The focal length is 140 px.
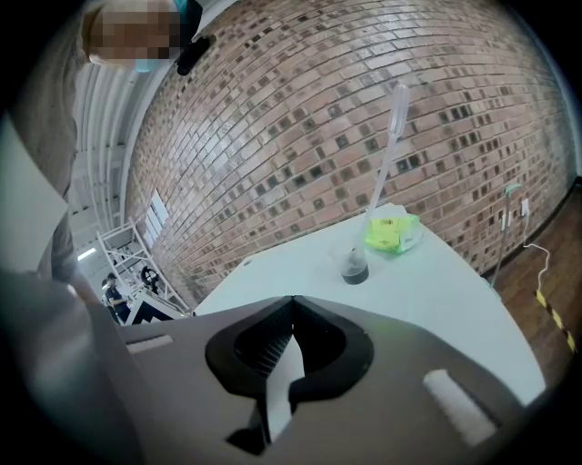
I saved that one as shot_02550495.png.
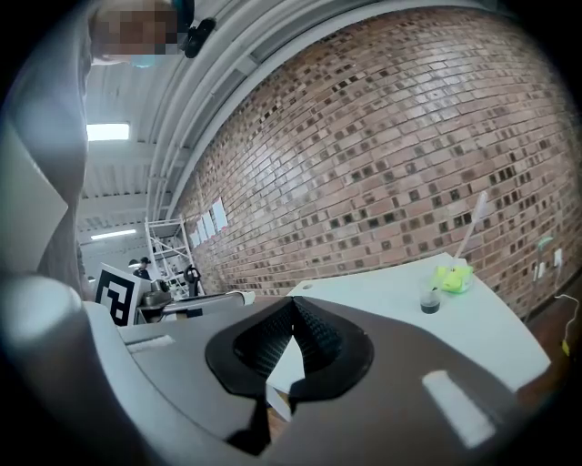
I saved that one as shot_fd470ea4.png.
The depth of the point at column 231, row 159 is 1092 mm.
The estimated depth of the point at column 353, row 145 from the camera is 588 mm.
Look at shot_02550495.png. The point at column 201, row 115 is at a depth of 544 mm.
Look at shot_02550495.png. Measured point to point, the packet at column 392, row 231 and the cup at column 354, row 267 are 123 mm apart.
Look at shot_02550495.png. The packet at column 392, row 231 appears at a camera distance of 249 mm.
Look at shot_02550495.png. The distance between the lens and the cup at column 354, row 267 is 217 mm.
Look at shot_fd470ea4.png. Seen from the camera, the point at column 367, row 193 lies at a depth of 591 mm.
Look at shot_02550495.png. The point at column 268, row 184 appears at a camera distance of 593 mm.
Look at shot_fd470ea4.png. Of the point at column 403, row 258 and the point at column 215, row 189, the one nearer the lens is the point at column 403, row 258.
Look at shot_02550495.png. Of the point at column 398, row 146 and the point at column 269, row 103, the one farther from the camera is the point at column 269, row 103.
